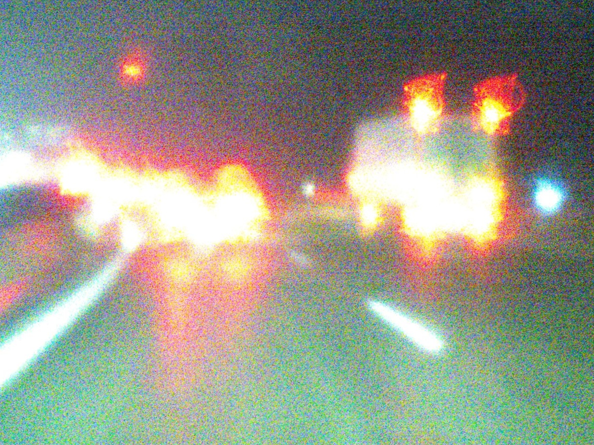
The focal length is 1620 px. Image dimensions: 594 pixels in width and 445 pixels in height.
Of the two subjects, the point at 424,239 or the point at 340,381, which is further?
the point at 424,239

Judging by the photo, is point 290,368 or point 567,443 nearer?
point 567,443

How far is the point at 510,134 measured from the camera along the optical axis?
50068mm

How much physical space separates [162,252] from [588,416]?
961 inches

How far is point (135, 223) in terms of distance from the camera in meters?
34.2

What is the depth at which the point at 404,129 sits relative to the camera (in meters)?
50.1

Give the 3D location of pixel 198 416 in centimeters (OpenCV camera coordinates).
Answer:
(-64, 125, 1048)

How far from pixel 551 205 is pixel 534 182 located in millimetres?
11947

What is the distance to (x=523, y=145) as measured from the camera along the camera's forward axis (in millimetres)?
50086

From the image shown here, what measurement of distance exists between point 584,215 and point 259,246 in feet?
97.1

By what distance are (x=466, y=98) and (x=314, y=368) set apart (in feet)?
122

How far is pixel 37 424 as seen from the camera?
10.4 m

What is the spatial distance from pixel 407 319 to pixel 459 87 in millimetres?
31488

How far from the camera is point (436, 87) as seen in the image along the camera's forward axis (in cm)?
4985

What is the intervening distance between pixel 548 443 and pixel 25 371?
17.5 ft

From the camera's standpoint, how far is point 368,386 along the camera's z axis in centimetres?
1220

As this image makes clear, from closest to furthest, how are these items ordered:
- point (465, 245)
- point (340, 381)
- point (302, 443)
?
1. point (302, 443)
2. point (340, 381)
3. point (465, 245)

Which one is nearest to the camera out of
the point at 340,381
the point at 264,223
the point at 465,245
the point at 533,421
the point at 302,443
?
the point at 302,443

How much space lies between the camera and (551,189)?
61753mm

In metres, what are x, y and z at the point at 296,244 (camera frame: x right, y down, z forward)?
(-0.02, 0.47, 34.52)

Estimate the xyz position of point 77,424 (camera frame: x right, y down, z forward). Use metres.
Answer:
(-1.43, 1.31, 10.53)

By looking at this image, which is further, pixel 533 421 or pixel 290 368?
pixel 290 368

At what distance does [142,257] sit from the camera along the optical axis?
34.6 metres
